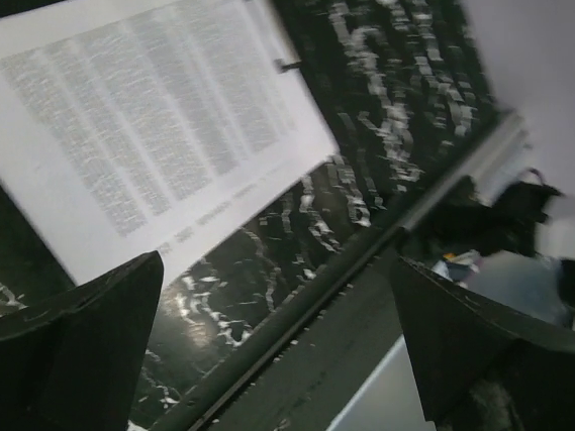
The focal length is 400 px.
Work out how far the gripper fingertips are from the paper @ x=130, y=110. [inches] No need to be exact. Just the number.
10

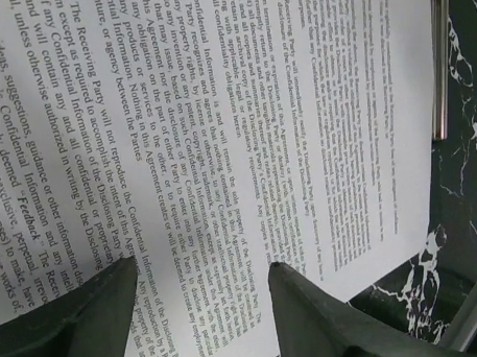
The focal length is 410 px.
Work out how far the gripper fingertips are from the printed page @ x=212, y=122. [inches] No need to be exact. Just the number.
2

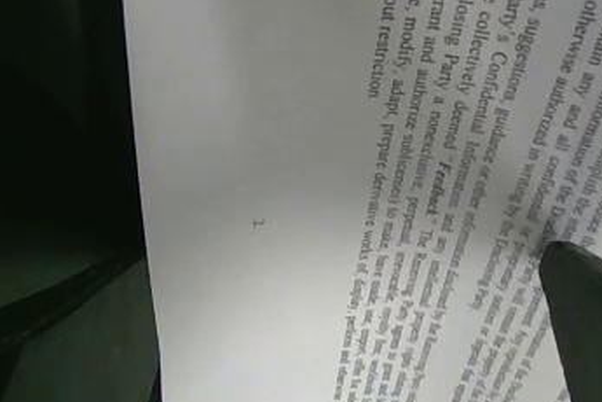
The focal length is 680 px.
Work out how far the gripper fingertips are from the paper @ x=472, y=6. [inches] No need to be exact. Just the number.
2

